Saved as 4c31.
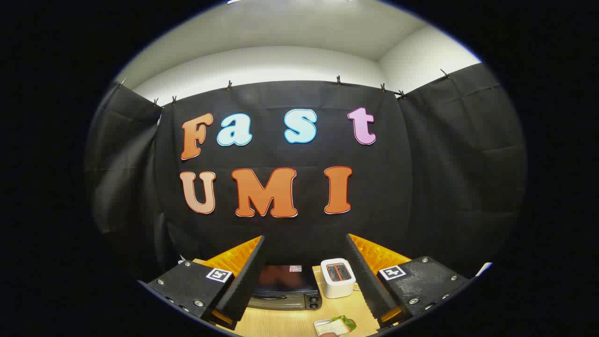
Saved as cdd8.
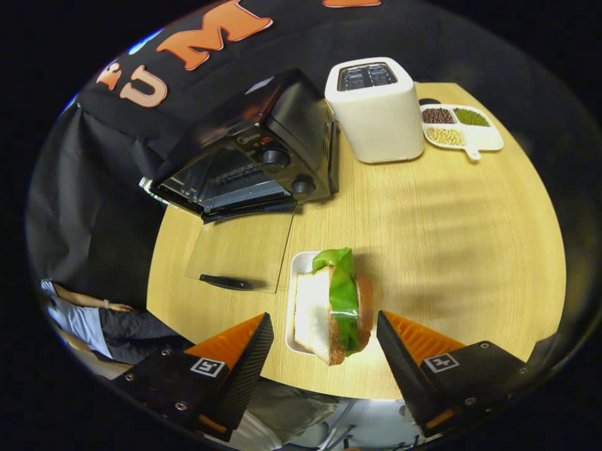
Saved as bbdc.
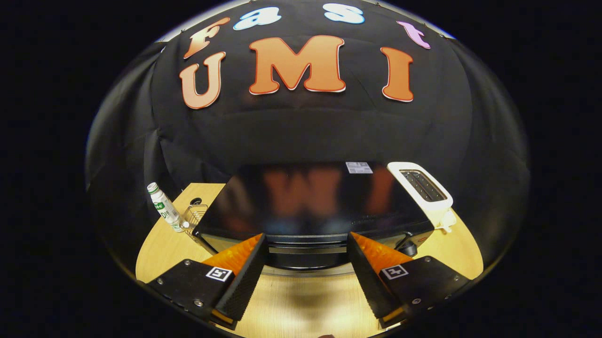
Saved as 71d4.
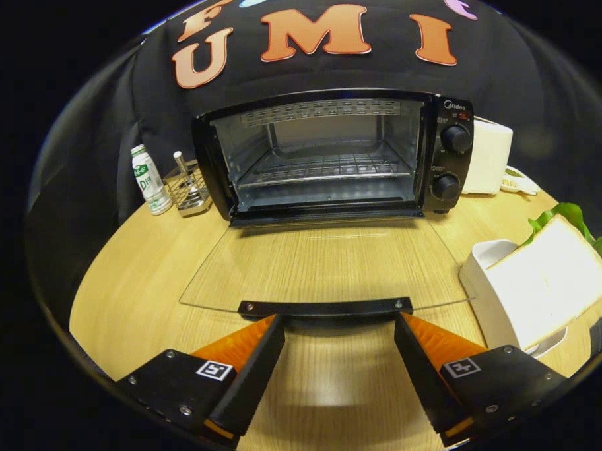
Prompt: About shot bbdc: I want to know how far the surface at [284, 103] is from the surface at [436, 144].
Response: ~75.0 centimeters

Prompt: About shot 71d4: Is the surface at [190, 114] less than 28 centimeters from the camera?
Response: no

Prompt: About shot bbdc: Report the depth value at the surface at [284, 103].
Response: ~50.2 centimeters

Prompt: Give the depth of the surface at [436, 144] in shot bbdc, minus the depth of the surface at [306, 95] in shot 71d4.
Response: 37.0 centimeters

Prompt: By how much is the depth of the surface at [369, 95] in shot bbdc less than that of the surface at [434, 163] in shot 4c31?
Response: 30.9 centimeters

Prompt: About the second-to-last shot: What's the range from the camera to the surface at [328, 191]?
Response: ~21.9 centimeters

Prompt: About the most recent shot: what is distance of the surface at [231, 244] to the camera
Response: ~30.1 centimeters

